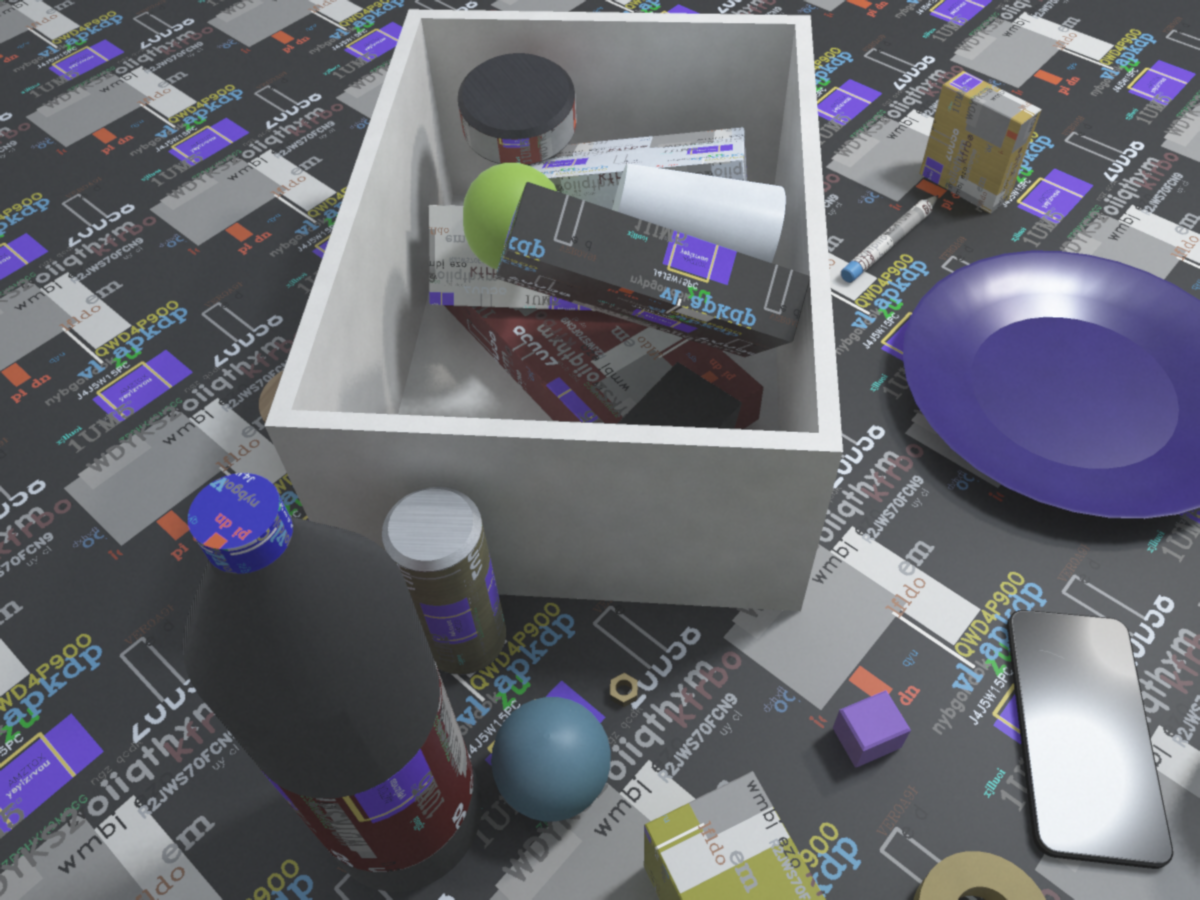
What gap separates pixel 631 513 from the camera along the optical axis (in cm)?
58.4

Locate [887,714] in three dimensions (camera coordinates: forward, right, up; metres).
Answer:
(0.586, 0.163, -0.150)

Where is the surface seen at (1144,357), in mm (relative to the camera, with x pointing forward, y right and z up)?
(771, 406, 69)

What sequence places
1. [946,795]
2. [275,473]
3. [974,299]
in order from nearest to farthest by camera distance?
[946,795]
[275,473]
[974,299]

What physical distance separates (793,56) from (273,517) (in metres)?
0.577

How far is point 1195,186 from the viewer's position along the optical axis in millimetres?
890

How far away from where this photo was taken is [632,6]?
1.087 meters

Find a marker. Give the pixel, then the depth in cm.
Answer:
(887, 240), 84.3 cm

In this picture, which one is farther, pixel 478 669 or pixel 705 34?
pixel 705 34

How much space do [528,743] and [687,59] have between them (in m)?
0.521

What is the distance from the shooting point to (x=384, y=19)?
1087mm

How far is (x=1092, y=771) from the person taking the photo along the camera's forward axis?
58.4cm

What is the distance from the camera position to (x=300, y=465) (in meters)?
0.572

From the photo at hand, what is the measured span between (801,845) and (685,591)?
162mm

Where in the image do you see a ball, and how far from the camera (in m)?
(551, 759), 0.541 m

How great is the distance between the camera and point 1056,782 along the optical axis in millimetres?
581

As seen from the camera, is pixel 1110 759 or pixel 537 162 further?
pixel 537 162

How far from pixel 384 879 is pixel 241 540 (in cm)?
28.8

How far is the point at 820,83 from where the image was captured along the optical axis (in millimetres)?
996
